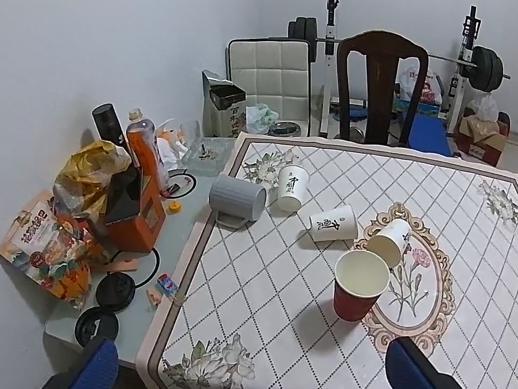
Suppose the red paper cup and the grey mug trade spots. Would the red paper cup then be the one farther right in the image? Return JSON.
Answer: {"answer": "no"}
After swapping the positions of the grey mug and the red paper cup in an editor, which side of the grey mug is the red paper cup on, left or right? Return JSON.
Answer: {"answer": "left"}
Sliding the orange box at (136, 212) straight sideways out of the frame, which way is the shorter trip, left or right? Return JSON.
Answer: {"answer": "left"}
